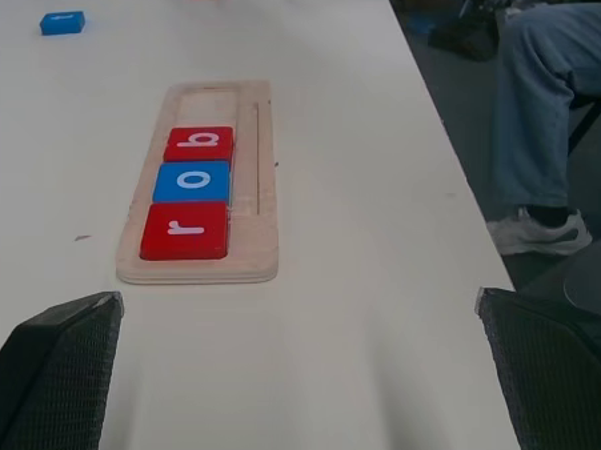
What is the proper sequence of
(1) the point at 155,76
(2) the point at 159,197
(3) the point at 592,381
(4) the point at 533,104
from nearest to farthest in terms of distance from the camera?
(3) the point at 592,381, (2) the point at 159,197, (1) the point at 155,76, (4) the point at 533,104

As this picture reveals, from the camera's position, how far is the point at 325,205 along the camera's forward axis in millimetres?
237

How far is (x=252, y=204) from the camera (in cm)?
23.0

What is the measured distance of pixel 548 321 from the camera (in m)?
0.084

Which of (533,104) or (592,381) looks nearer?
(592,381)

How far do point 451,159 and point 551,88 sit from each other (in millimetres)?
853

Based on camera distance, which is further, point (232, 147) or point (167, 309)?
point (232, 147)

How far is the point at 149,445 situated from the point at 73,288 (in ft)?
0.247

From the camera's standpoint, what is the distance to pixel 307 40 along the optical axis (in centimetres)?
40.5

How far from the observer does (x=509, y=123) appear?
103.6 cm

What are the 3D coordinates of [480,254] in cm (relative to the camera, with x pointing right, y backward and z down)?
(7.1, -21.4, 1.2)

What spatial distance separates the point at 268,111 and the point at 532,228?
3.131ft

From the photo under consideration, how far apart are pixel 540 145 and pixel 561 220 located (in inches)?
7.11

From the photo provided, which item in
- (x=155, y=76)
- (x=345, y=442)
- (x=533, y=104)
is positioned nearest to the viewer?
(x=345, y=442)

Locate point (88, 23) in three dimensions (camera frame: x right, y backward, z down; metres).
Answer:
(-0.180, -0.442, -0.172)

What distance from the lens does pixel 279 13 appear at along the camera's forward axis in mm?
456

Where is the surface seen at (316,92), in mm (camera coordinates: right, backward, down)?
(9, -329, -81)

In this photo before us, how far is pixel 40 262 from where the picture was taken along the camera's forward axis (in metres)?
0.201

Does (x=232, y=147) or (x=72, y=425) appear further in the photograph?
(x=232, y=147)

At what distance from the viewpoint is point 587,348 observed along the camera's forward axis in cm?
7.5

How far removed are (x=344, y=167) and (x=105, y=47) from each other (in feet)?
0.785

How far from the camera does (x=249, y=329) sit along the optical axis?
178 millimetres

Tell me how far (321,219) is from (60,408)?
6.60 inches
